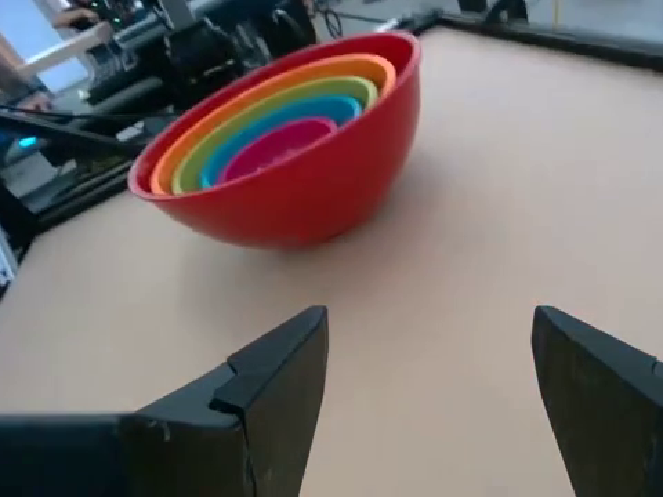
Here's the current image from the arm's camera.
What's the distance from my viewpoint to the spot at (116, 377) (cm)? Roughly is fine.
It's roughly 38 cm from the lens.

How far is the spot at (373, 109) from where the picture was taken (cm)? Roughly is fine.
Maybe 29 cm.

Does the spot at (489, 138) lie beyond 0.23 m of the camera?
Yes.

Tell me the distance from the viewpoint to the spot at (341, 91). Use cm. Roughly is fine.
Estimated at 43 cm.

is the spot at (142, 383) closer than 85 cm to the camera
Yes.

